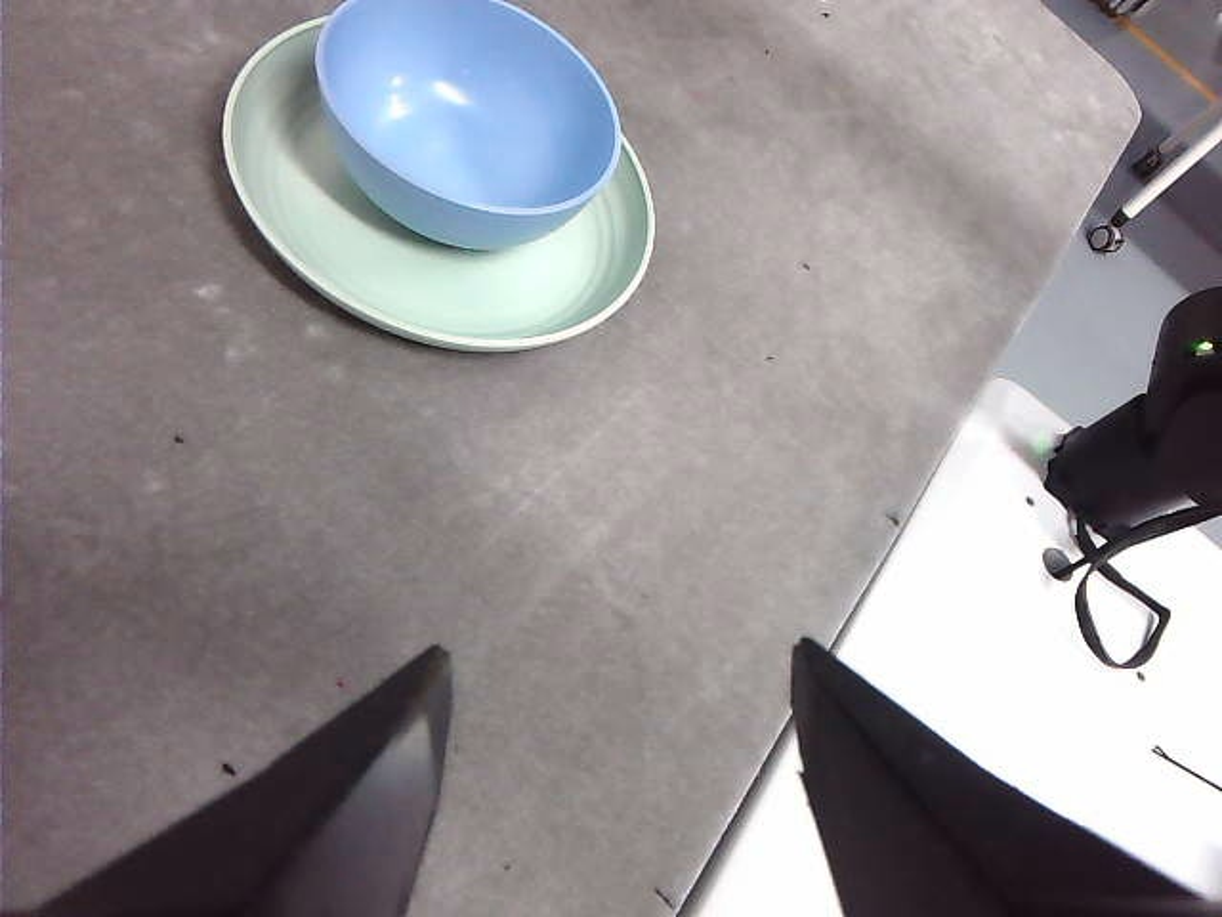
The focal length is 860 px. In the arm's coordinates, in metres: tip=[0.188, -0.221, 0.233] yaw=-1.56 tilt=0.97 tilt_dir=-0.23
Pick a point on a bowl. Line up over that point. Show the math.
Bowl: at (468, 121)
Going straight down, the gripper lands at: (426, 876)
Offset right in the image ≈ -0.023 m (measured in the arm's xy plane; from this camera angle, the point appears right of the landing spot)
Offset up in the image ≈ 0.348 m
Image right, in the arm's axes = (cos(yaw), sin(yaw)) = (cos(-1.56), sin(-1.56)) = (0.011, -1.000)
Image up, in the arm's axes = (-sin(yaw), cos(yaw)) = (1.000, 0.011)
Move = offset right × image right + offset up × image up = -0.023 × (0.011, -1.000) + 0.348 × (1.000, 0.011) = (0.348, 0.027) m
New position = tip + move = (0.188, -0.221) + (0.348, 0.027) = (0.536, -0.194) m
Distance to move = √(0.348² + 0.027²) = 0.349 m
Lined up to begin with (within 0.02 m)? 0.349 ≥ 0.02, so no
